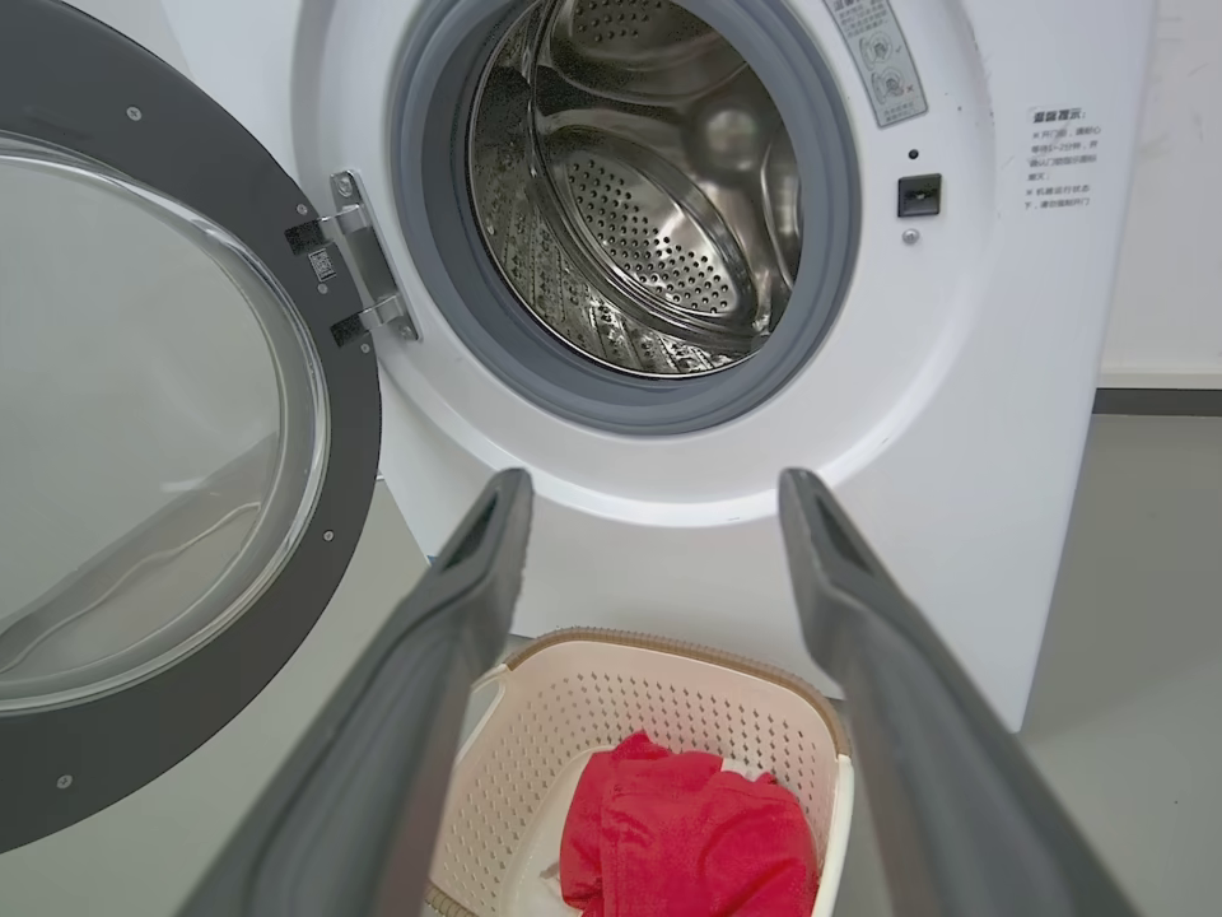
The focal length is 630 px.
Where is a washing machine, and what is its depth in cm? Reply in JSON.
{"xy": [651, 250], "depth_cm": 82.7}
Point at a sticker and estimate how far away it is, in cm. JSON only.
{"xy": [1063, 144], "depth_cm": 30.1}
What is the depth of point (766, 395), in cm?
46.4
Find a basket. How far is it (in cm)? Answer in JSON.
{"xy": [593, 685], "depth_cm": 60.1}
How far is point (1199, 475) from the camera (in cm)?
79.2
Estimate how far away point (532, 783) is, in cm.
58.2
